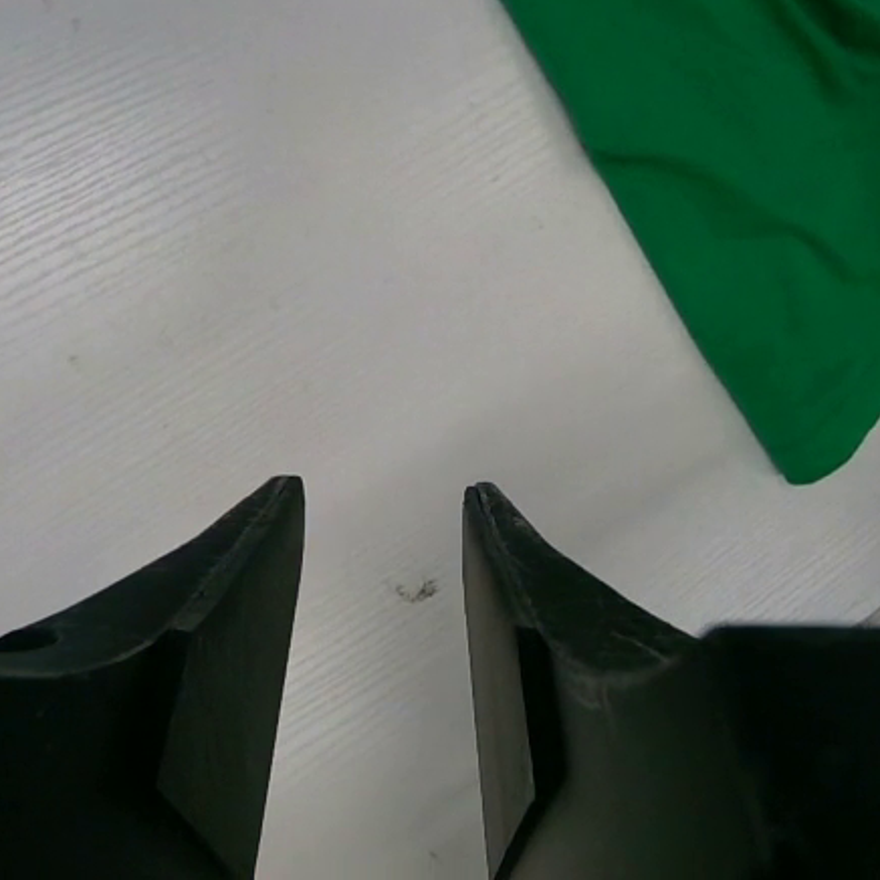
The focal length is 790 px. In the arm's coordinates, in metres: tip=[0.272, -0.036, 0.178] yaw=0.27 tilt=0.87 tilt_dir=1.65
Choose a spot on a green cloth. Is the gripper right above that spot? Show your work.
Green cloth: pixel (800, 164)
Spot straight below the gripper: (301, 437)
Gap right in the image ≈ 0.213 m
Gap up in the image ≈ 0.116 m
Image right, in the arm's axes = (cos(yaw), sin(yaw)) = (cos(0.27), sin(0.27)) = (0.964, 0.267)
Image up, in the arm's axes = (-sin(yaw), cos(yaw)) = (-0.267, 0.964)
Move = gap right * image right + gap up * image up = 0.213 * (0.964, 0.267) + 0.116 * (-0.267, 0.964) = (0.174, 0.169) m
Target = tip + move = (0.272, -0.036) + (0.174, 0.169) = (0.446, 0.133) m
Length of the move = sqrt(0.174^2 + 0.169^2) = 0.243 m
Lined up (within 0.02 m)? 0.243 >= 0.02, so no
